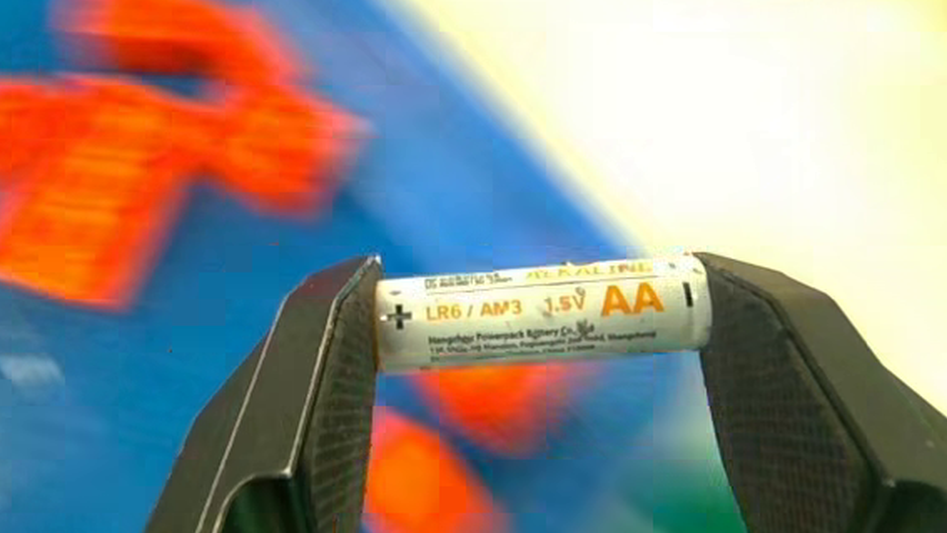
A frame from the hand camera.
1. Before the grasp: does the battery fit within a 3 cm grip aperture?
Yes
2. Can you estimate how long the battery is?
4.6 cm
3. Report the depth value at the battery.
9.2 cm
